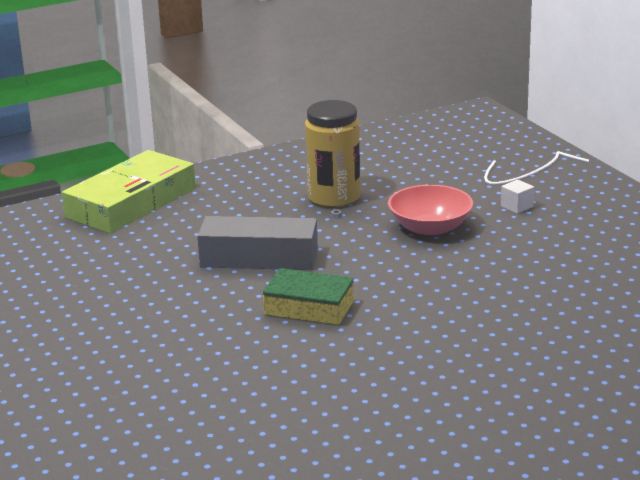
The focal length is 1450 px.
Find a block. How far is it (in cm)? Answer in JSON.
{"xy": [258, 242], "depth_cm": 183.1}
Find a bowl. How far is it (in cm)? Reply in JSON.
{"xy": [430, 208], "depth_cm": 197.0}
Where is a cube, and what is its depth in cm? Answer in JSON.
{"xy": [517, 196], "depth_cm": 195.7}
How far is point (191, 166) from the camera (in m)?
2.051
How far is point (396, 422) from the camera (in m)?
1.532
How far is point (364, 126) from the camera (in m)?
2.260
